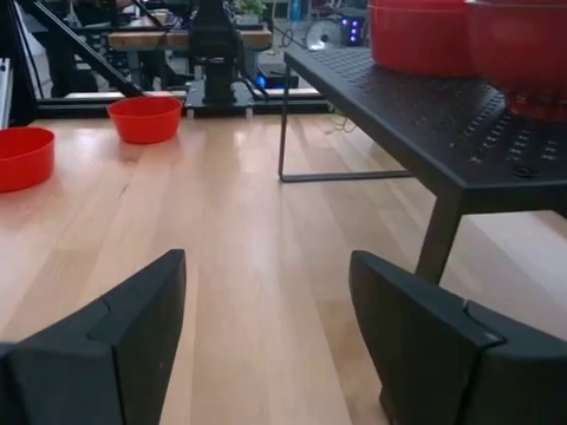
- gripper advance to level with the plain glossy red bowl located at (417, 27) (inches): 8.9
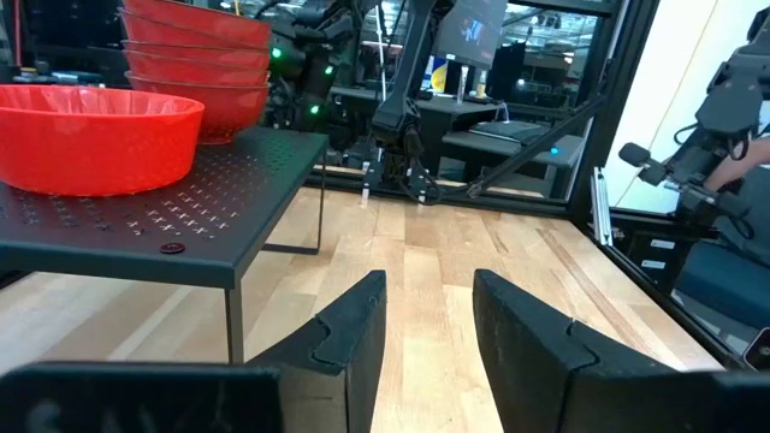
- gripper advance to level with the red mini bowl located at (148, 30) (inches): 8.5
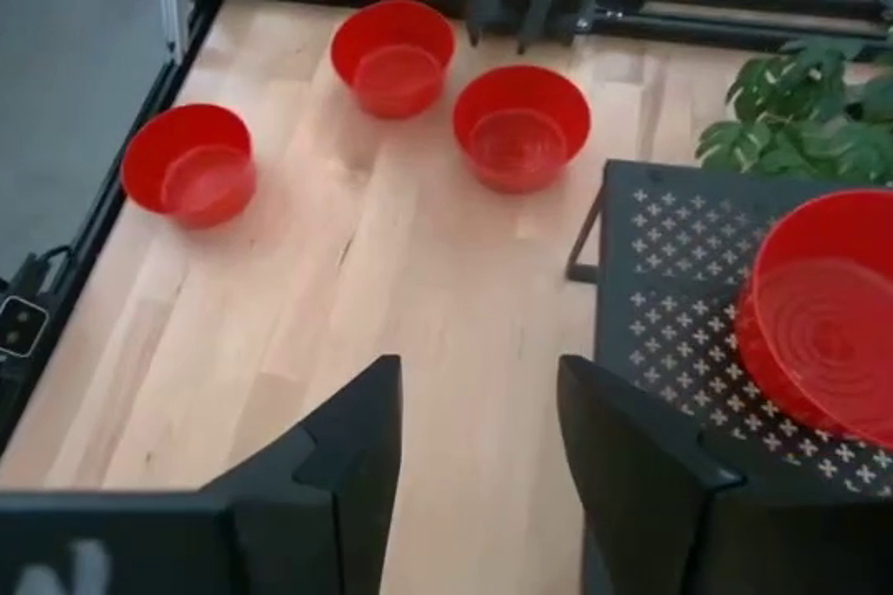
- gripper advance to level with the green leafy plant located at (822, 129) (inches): 12.3
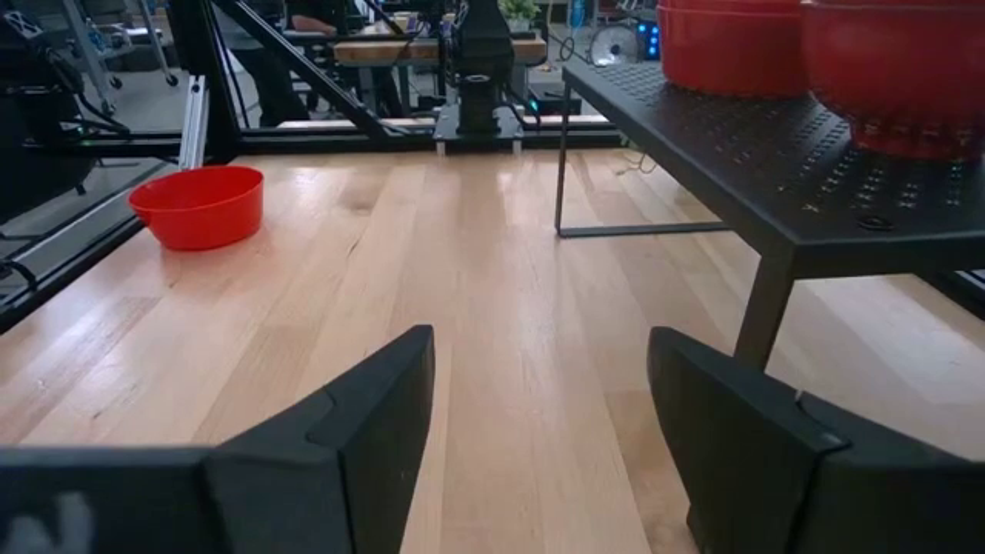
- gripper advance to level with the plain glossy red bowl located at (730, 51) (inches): 9.0
